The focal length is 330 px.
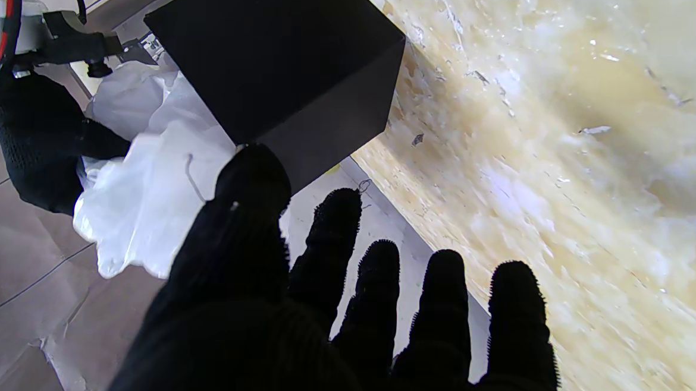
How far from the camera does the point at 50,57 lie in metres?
0.23

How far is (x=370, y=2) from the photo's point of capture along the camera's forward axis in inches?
9.86

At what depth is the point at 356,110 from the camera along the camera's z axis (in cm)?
28.4

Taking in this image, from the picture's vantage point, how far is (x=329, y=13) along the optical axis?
0.819 ft

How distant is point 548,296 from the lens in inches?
12.09

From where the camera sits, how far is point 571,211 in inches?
8.49

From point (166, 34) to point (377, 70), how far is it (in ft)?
0.54

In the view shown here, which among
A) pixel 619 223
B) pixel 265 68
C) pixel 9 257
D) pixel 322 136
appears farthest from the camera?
pixel 9 257

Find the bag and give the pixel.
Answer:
[149,181]

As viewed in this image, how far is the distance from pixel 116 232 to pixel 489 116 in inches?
10.95

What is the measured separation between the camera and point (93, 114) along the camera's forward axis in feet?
0.83

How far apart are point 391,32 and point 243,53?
111mm

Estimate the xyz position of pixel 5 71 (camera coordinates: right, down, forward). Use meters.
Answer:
(-0.242, -0.088, 0.216)

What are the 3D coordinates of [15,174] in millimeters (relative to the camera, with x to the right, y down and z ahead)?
(-250, -15, 231)

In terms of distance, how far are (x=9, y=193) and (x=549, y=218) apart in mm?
811

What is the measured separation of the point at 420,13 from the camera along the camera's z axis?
216mm

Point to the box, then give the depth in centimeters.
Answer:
[291,68], 23.4 centimeters

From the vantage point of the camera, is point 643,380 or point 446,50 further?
point 643,380

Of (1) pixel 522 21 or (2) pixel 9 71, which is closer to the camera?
(1) pixel 522 21
